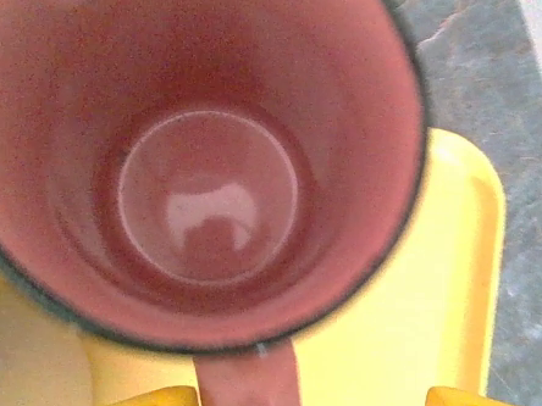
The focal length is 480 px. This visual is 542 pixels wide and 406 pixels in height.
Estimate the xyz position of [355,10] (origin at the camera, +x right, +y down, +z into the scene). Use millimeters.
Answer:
(17, -38, 95)

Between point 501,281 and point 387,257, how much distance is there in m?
0.157

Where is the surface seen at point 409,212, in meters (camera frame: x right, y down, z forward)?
(0.026, 0.002, 0.089)

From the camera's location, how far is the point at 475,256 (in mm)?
211

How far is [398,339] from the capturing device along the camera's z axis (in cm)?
20.3

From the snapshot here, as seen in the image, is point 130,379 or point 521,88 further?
point 521,88

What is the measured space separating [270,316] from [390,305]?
0.424 ft

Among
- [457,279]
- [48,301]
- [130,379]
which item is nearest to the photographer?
[48,301]

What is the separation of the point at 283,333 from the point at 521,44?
22.1cm

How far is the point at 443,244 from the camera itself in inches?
8.33

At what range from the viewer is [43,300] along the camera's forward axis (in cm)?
8.0

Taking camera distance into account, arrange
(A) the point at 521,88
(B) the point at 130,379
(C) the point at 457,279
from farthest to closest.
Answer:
(A) the point at 521,88, (C) the point at 457,279, (B) the point at 130,379

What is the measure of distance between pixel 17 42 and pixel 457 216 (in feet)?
0.601

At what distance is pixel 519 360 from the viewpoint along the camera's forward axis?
0.211 metres

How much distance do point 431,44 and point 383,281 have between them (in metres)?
0.117

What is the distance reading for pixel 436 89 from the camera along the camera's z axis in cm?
22.6

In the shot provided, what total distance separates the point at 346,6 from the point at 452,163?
142 mm

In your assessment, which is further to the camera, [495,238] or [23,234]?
[495,238]

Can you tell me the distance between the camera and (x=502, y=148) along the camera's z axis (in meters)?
0.226

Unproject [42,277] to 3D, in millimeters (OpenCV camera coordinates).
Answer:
(-38, 13, 82)

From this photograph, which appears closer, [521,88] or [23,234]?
[23,234]

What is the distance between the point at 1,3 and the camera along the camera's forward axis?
88 millimetres

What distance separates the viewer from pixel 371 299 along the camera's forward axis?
204mm
